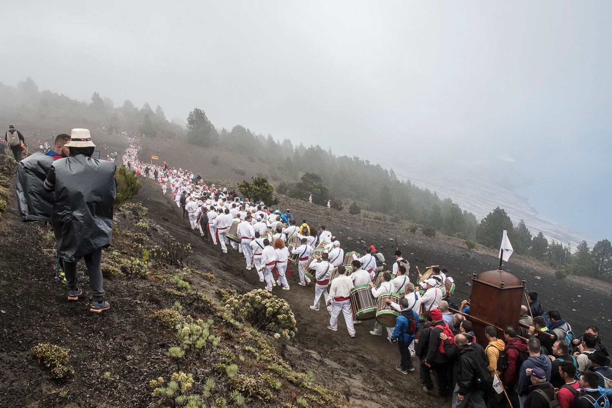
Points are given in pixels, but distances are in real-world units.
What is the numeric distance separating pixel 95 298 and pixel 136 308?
892 mm

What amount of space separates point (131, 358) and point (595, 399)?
6.17m

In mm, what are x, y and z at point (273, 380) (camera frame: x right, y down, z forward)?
(-491, 2640, 4648)

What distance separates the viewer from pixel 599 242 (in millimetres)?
44000

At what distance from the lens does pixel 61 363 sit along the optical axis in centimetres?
351

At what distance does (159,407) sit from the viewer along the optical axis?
11.4 feet

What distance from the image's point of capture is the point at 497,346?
576 cm

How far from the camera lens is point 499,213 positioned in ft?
160

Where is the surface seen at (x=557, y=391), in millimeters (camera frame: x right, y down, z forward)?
(3786, 2833, 4684)

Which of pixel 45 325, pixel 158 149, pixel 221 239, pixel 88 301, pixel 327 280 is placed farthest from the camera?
pixel 158 149

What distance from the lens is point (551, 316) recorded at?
265 inches

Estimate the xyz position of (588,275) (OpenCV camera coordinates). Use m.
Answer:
(35.50, 9.00, 39.03)

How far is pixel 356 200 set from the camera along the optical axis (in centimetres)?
6781

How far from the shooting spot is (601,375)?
194 inches

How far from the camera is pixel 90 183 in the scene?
12.7 feet

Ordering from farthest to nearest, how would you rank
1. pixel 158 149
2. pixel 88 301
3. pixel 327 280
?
1. pixel 158 149
2. pixel 327 280
3. pixel 88 301

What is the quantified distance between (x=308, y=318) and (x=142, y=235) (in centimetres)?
605

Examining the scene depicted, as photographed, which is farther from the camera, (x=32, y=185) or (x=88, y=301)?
(x=88, y=301)

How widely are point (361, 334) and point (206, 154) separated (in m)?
70.0

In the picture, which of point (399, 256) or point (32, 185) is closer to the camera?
point (32, 185)

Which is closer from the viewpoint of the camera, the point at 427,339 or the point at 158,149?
the point at 427,339

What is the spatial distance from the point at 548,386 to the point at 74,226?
6826mm

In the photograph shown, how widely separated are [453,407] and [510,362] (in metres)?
1.34
